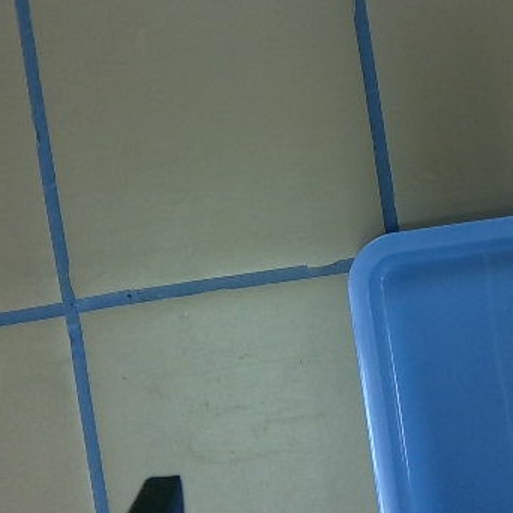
How far does the TCP still need to travel forward to reach the level of the tray at 512,384 (cm)?
=> 33.1
